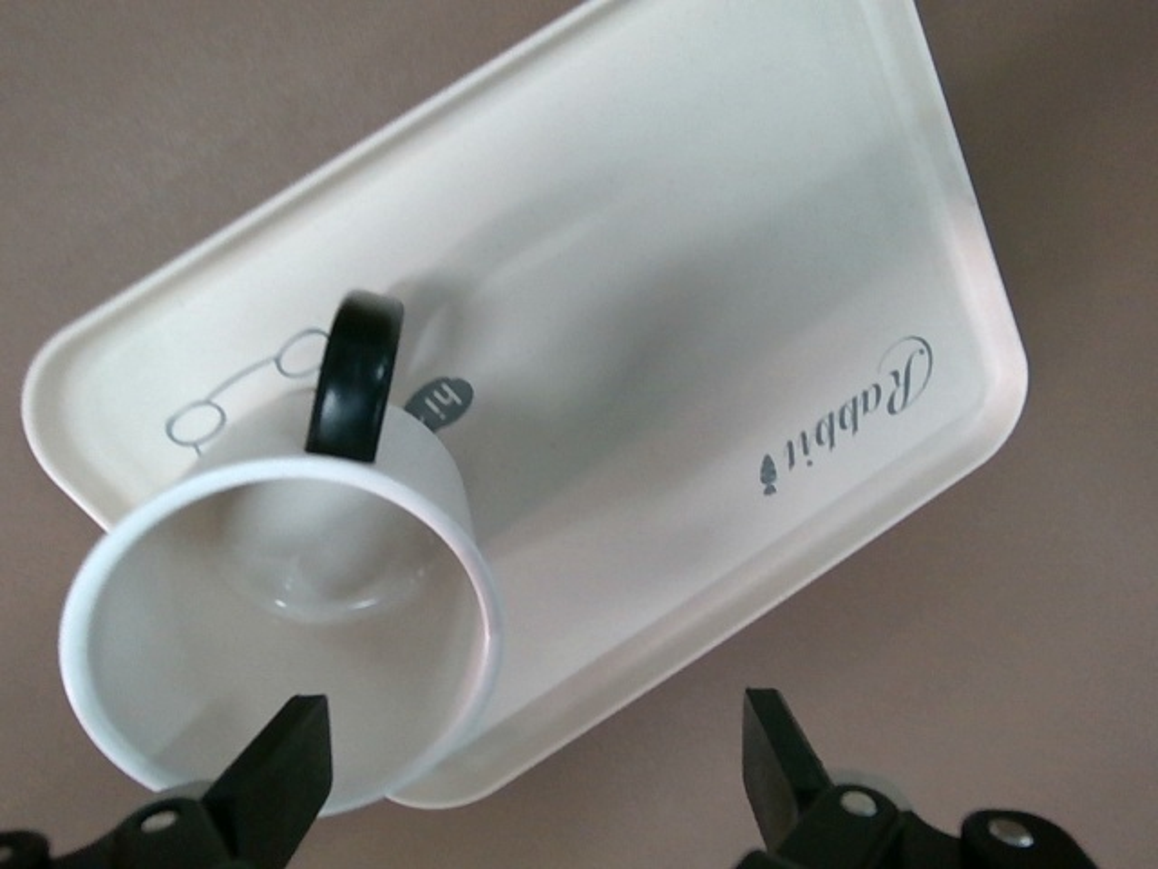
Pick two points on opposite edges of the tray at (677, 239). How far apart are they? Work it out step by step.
Real span: about 22.4 cm
Opposite edges: (403, 118), (727, 635)
Span in the image = sqrt((727 - 403)^2 + (635 - 118)^2) = 610 px
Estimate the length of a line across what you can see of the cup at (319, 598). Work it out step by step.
Real span: about 9.4 cm
Opposite edges: (193, 469), (460, 741)
Span in the image = sqrt((460 - 193)^2 + (741 - 469)^2) = 381 px
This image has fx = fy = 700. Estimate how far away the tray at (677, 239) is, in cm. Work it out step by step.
Distance = focal length * real span / span in the image = 700 * 22.4 / 610 = 25.7 cm
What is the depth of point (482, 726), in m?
0.28
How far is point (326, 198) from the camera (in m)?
0.21
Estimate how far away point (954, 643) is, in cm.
32.8
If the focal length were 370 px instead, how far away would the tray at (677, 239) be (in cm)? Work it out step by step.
Distance = focal length * real span / span in the image = 370 * 22.4 / 610 = 13.6 cm
